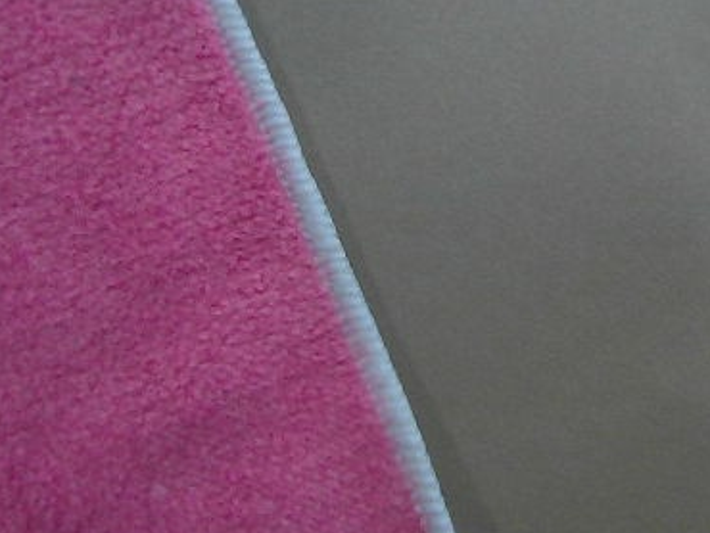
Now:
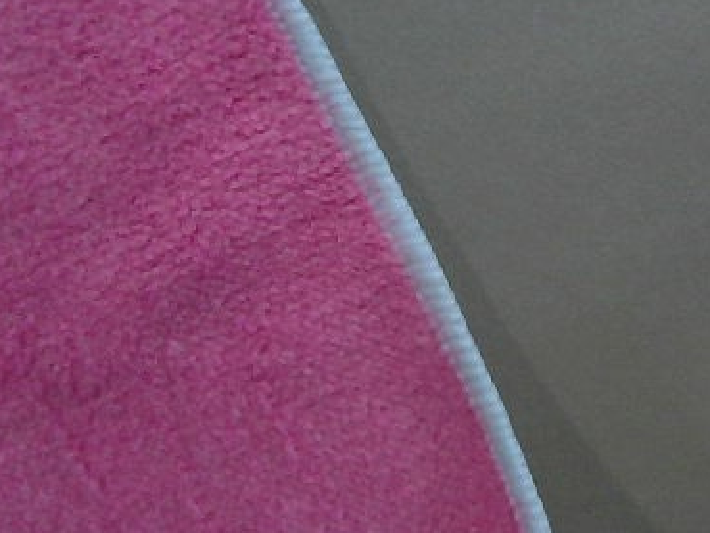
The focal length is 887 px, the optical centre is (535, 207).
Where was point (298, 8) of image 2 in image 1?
[306, 179]
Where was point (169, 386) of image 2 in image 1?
[150, 528]
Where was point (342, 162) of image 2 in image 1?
[335, 325]
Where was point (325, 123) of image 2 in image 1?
[322, 287]
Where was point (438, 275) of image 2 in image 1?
[416, 438]
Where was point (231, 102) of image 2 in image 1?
[235, 261]
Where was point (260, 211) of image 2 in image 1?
[252, 367]
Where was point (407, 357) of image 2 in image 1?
[381, 515]
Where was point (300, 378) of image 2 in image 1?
[277, 529]
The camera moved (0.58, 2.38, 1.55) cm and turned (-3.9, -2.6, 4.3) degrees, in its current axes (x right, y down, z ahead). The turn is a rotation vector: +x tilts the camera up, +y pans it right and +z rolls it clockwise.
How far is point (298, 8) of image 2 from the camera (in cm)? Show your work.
In image 1: (306, 179)
Lens distortion: small
With the camera's turn undone = (306, 179) rotated by (3.9, 2.6, -4.3) degrees = (344, 135)
Shift in y = 135 − 8 = 127 px
Pixels from centre = 135 − 207 = -72 px
Depth = (focal length × move down − pixels from centre × move ahead) / shift = (887 × 2.38 − (-72) × 1.55) / 127 = (2111.06 − (-111.6)) / 127 = 2222.66 / 127 = 17.5 cm
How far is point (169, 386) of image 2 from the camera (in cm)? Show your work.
In image 1: (150, 528)
Lens distortion: small
With the camera's turn undone = (150, 528) rotated by (3.9, 2.6, -4.3) degrees = (227, 481)
Shift in y = 481 − 386 = 95 px
Pixels from centre = 481 − 207 = 274 px
Depth = (focal length × move down − pixels from centre × move ahead) / shift = (887 × 2.38 − 274 × 1.55) / 95 = (2111.06 − 424.7) / 95 = 1686.36 / 95 = 17.8 cm
